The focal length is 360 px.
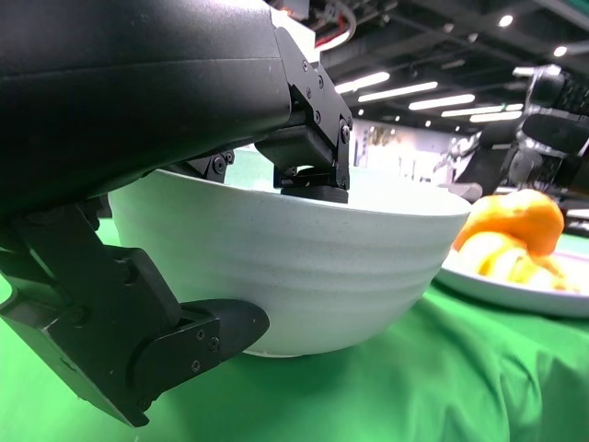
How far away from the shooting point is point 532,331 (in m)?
0.25

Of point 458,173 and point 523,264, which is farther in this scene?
point 458,173

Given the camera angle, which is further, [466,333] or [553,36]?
[553,36]

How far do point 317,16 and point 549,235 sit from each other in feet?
16.58

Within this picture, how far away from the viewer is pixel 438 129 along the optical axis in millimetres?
5888

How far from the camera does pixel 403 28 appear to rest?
476.3 cm

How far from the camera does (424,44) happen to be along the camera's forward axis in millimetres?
4920

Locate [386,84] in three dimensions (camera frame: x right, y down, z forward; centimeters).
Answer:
(136.9, -220.1, 574.1)

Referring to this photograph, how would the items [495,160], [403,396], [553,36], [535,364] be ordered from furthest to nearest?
[553,36]
[495,160]
[535,364]
[403,396]

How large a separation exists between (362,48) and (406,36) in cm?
65.1

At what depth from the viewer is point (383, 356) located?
20.4 cm

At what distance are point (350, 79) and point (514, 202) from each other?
6216mm

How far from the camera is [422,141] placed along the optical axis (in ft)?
19.55

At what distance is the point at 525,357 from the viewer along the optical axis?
0.21 m

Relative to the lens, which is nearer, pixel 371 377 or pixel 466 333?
pixel 371 377

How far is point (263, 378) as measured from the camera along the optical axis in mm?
175

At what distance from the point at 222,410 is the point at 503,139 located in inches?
90.84

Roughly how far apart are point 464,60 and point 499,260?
593.9 cm

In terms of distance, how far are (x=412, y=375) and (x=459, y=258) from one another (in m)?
0.19

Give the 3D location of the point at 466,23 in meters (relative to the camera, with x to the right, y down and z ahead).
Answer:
(2.078, -2.488, 4.460)

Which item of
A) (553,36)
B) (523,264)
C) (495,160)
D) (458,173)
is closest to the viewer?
(523,264)

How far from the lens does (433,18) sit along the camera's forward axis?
4.50m

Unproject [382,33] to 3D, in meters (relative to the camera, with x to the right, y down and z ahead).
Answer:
(1.131, -2.601, 4.937)
